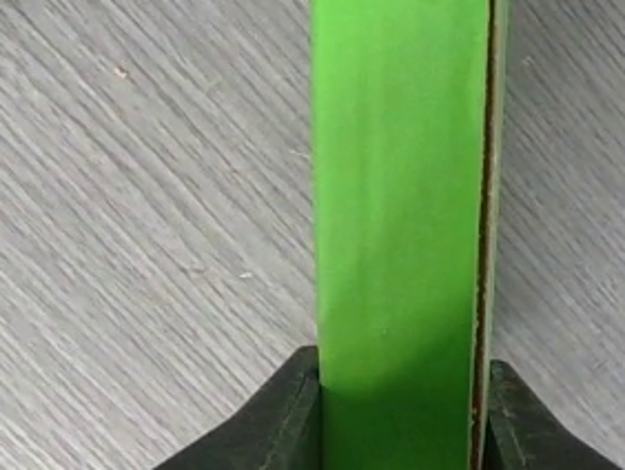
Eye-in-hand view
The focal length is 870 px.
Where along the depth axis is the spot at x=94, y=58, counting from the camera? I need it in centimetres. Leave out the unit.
19.6
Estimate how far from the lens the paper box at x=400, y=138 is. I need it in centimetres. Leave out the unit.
10.7
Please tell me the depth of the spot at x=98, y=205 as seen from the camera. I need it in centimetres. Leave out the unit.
20.4
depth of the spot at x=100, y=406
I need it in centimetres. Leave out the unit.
21.6
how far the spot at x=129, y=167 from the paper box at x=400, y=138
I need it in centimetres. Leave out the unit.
10.7
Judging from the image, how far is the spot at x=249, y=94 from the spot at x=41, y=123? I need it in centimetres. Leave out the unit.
4.8
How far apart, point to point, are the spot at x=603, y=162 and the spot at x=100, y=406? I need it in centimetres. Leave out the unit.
13.2
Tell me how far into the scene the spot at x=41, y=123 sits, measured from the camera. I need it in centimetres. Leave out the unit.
20.1
